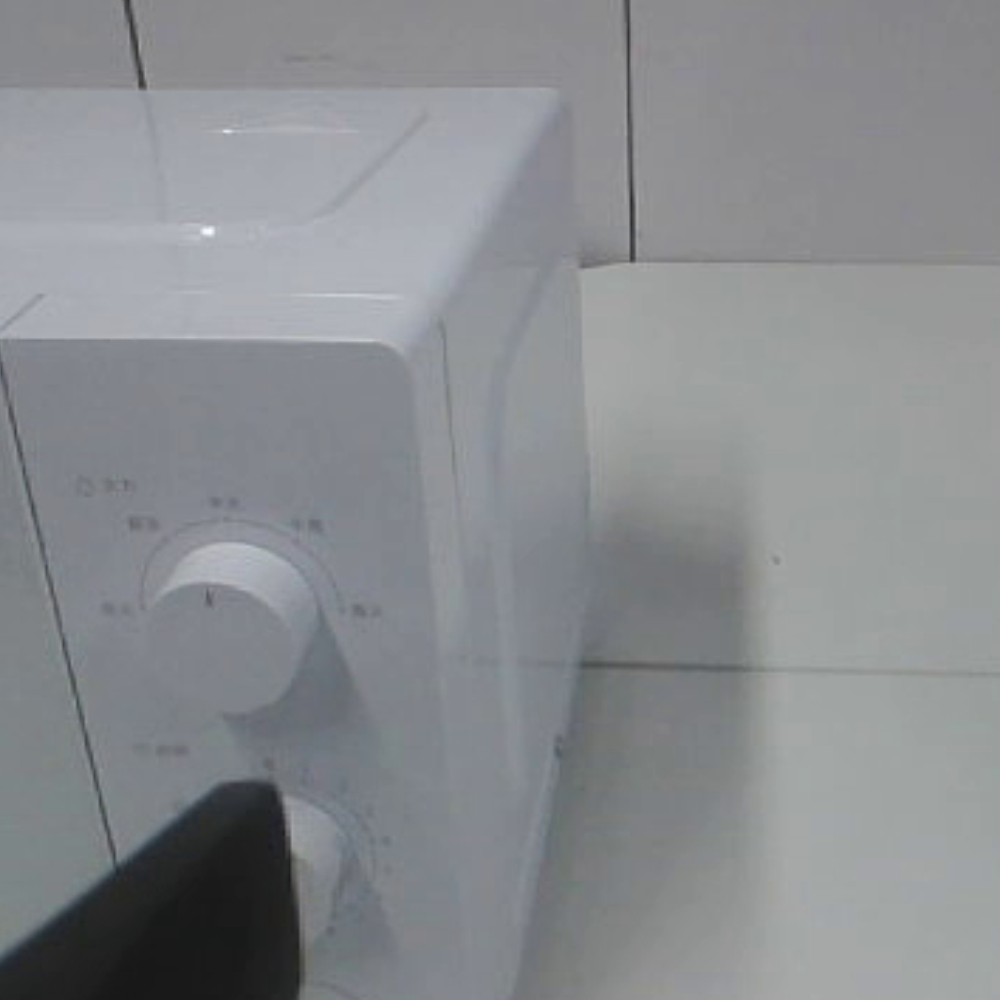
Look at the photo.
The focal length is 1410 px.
- Robot gripper fingers open to 60mm: is the round button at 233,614 narrow enough to fit between them? Return a boolean.
- True
- What should the robot do to move the microwave at 182,422 to where the round button at 233,614 is? Give the distances along the camera's left/right, up/down and forward/back.
- Right: 8mm, then down: 42mm, then forward: 8mm.
